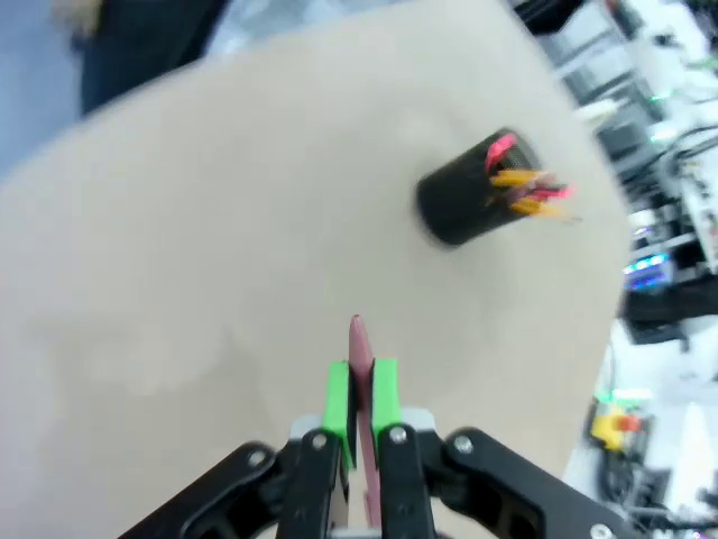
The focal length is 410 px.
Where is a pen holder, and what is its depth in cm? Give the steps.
Position in the image: (460, 202)
Endpoints: (459, 156), (502, 224)
Span in the image = √((502 - 459)² + (224 - 156)²) = 80 px
Actual span ≈ 7.3 cm
Distance = focal length · actual span / span in the image = 410 · 7.3 / 80 = 37.4 cm
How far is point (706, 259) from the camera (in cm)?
215.5
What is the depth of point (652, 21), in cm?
174.0
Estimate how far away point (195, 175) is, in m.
0.286
